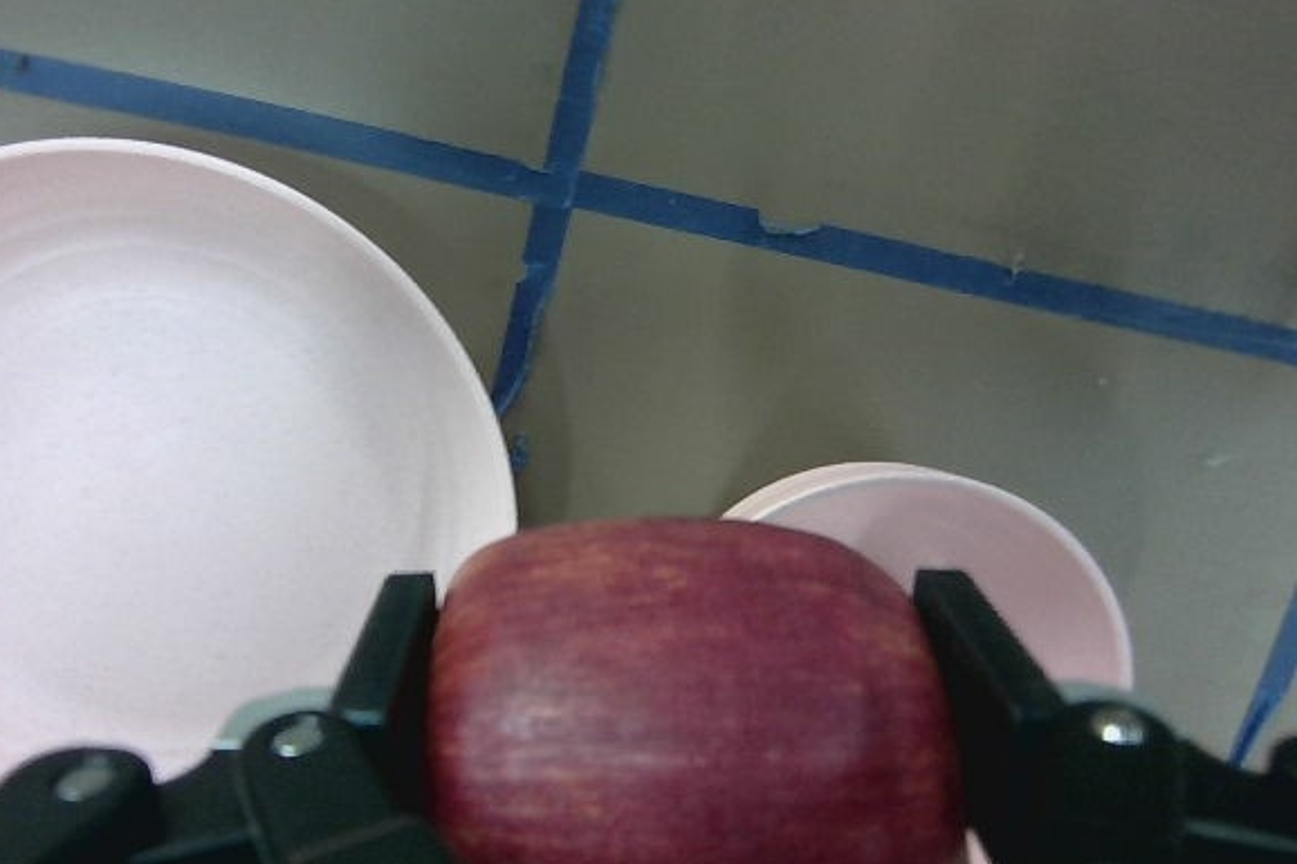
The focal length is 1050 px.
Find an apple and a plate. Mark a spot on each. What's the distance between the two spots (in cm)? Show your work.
Apple: pixel (692, 710), depth ~ 12.0 cm
Plate: pixel (909, 517), depth ~ 26.7 cm
Gap in the image plane ~ 6.9 cm
Depth gap = 26.7 - 12.0 = 14.7 cm
Total distance = sqrt(gap in the image plane**2 + depth gap**2) = sqrt(6.9**2 + 14.7**2) = 16.2 cm
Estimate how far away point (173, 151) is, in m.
0.241
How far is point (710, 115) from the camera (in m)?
0.271
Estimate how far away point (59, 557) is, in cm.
28.3
